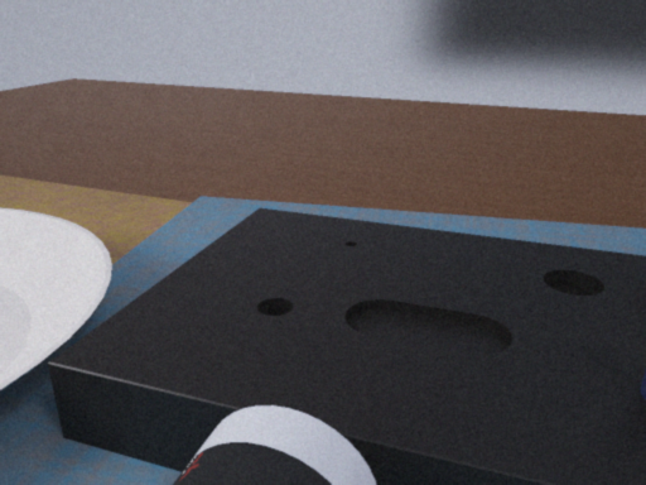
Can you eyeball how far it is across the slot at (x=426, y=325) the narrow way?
Roughly 3.0cm.
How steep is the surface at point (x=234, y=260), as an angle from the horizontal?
Roughly 0°.
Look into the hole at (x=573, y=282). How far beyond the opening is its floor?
Roughly 0.8cm.
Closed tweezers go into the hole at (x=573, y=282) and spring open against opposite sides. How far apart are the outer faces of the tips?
Roughly 2.6cm.
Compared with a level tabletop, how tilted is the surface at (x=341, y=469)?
Roughly 44°.
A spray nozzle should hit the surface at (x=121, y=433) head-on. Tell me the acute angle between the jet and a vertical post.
Roughly 90°.
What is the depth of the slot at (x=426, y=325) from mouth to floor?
Roughly 0.5cm.
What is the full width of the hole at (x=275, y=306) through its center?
Roughly 1.5cm.
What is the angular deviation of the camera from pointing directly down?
Roughly 67°.
